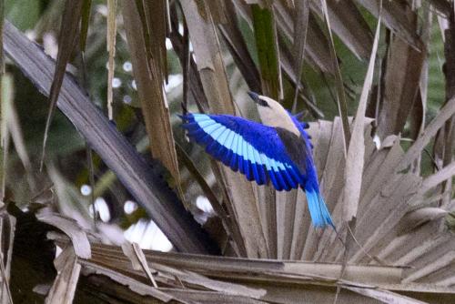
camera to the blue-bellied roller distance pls Approximately 7.8 feet
